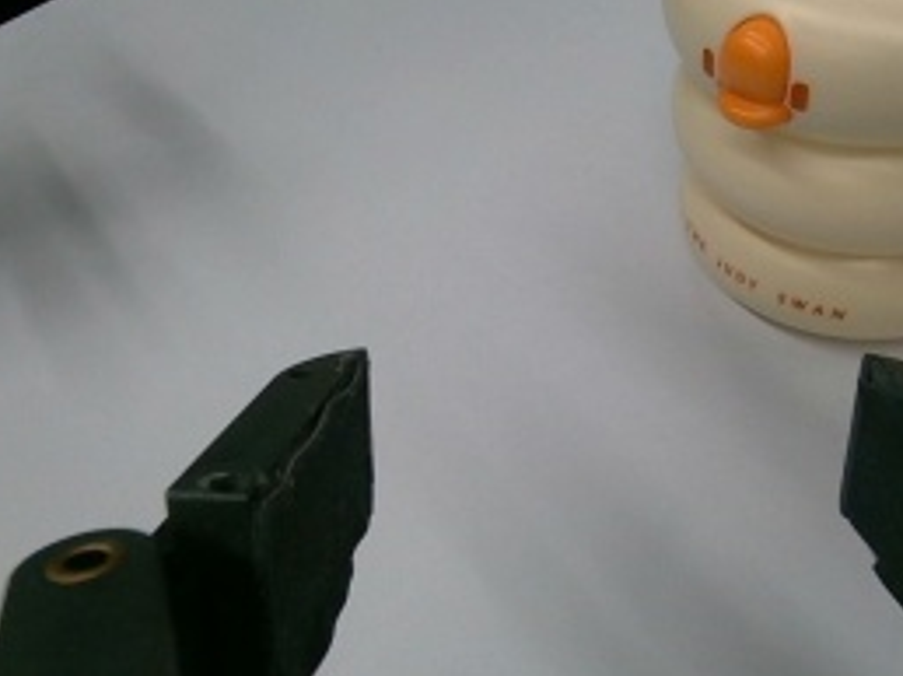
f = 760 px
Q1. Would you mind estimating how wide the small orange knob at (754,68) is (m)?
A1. 0.014 m

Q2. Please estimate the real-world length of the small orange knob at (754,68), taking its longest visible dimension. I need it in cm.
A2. 2.1 cm

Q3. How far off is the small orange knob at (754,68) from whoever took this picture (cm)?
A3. 14.8 cm

